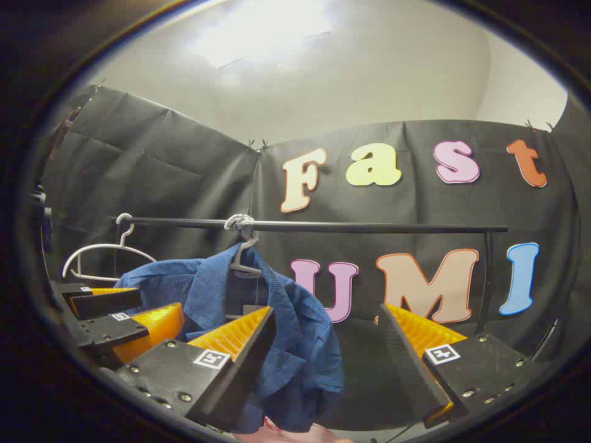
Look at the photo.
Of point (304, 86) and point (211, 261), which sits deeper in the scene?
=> point (304, 86)
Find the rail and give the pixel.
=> (361, 226)
